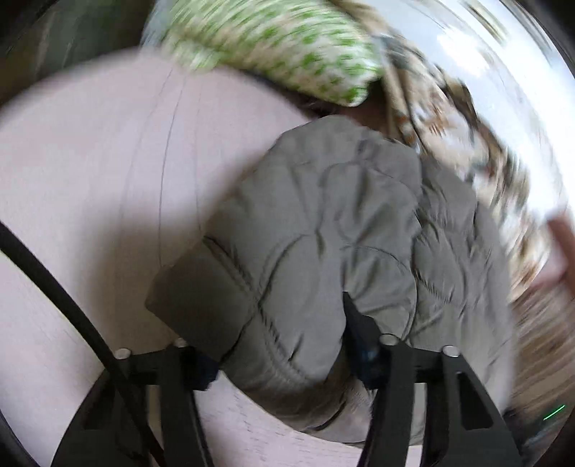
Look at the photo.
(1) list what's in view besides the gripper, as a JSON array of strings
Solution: ["grey-olive quilted puffer item", "pale pinkish surface", "green and white leaf-patterned fabric", "brown and cream patterned fabric"]
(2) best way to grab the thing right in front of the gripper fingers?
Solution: pinch a loose fold gently
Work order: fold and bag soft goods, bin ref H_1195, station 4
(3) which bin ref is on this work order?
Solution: The bin ref is H_1195.
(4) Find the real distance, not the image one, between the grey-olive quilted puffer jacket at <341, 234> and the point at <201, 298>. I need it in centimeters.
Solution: 8.5 cm
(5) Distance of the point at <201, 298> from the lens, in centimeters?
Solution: 8.0 cm
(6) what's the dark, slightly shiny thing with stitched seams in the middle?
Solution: It looks like a bunched-up quilted puffer garment, probably a jacket.
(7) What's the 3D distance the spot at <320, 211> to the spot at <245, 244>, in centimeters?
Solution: 5.2 cm
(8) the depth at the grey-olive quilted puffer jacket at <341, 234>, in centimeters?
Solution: 12.7 cm
